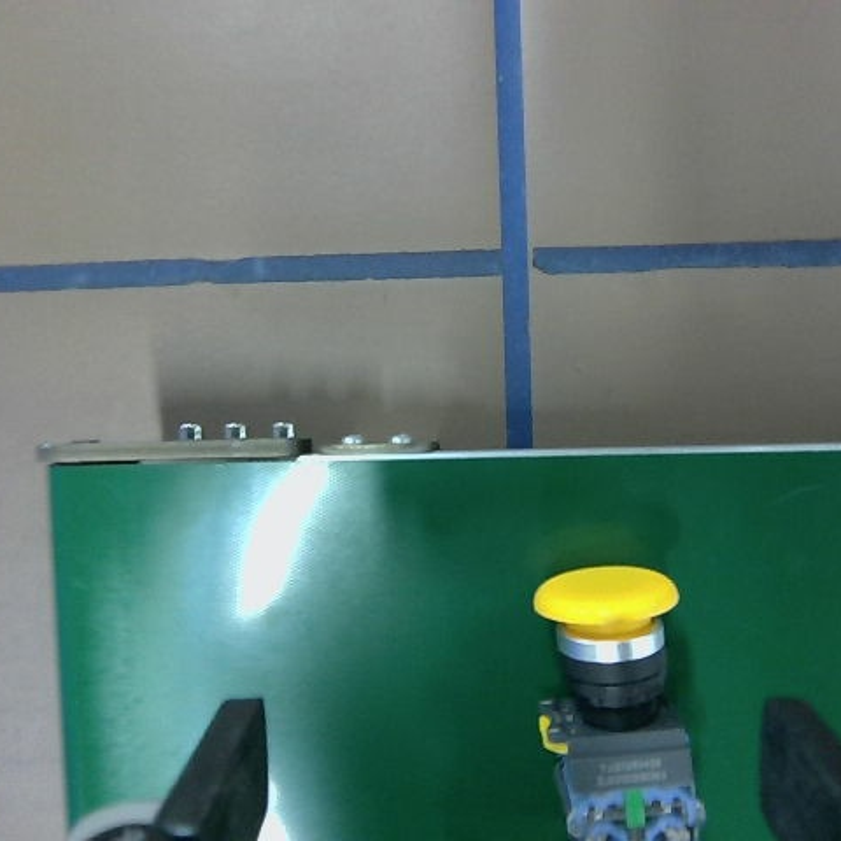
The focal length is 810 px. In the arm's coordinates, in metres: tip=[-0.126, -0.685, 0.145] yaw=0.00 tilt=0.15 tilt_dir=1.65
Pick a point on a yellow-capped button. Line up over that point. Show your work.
Yellow-capped button: at (603, 603)
Where the gripper would land: (506, 625)
Error right in the image: about 0.028 m
Error up in the image: about 0.008 m
Image right, in the arm's axes = (cos(yaw), sin(yaw)) = (cos(0.00), sin(0.00)) = (1.000, 0.000)
Image up, in the arm's axes = (-sin(yaw), cos(yaw)) = (0.000, 1.000)
Move = error right * image right + error up * image up = 0.028 * (1.000, 0.000) + 0.008 * (0.000, 1.000) = (0.028, 0.008) m
Goal = tip + move = (-0.126, -0.685) + (0.028, 0.008) = (-0.098, -0.677) m
Length of the move = sqrt(0.028^2 + 0.008^2) = 0.029 m
Lined up before the move (within 0.02 m)? 0.029 >= 0.02, so no
